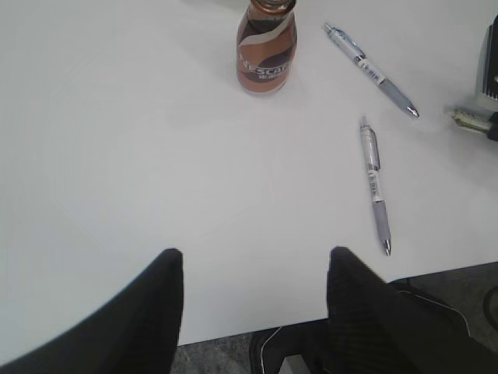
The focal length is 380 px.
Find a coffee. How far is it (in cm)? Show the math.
Pixel: (267, 47)
Opposite edges: (236, 47), (296, 47)
Apparent size = 296 - 236 = 60 px
True size ≈ 5.4 cm
Depth = focal length · true size / apparent size = 380 · 5.4 / 60 = 34.2 cm
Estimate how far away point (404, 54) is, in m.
0.444
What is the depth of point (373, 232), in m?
0.399
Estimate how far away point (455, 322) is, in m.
1.029
